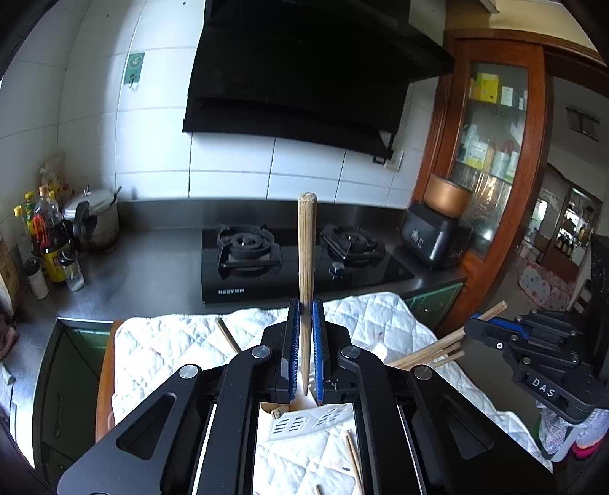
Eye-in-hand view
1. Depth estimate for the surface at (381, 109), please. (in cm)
Around 85.0cm
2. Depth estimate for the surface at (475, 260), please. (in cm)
Around 92.0cm
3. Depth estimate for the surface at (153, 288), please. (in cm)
Around 53.3cm
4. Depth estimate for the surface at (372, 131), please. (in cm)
Around 91.9cm
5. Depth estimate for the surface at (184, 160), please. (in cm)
Around 76.5cm
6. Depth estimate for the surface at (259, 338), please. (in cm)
Around 45.6cm
